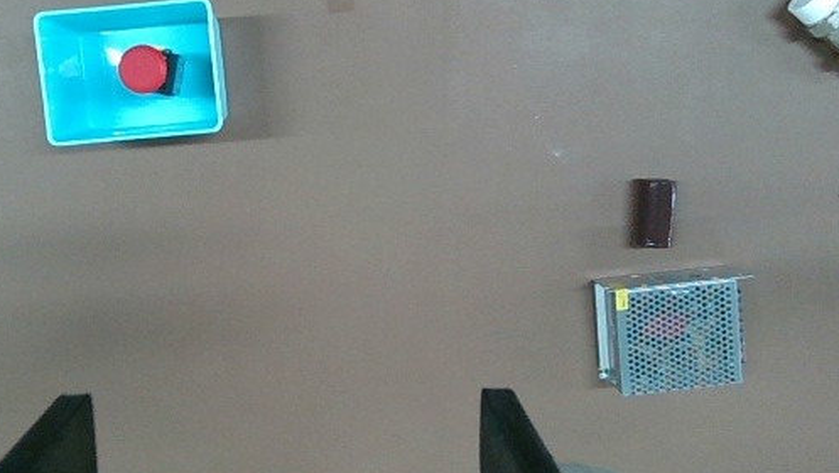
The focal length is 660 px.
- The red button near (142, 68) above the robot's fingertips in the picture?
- Yes.
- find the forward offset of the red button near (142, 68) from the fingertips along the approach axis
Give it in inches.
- 14.2 in more.
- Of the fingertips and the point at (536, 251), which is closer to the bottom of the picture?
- The fingertips are closer to the bottom edge than the point at (536, 251).
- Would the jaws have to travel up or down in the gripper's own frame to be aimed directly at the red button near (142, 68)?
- Move up.
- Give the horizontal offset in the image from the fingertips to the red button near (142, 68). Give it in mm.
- That's 140 mm to the left.
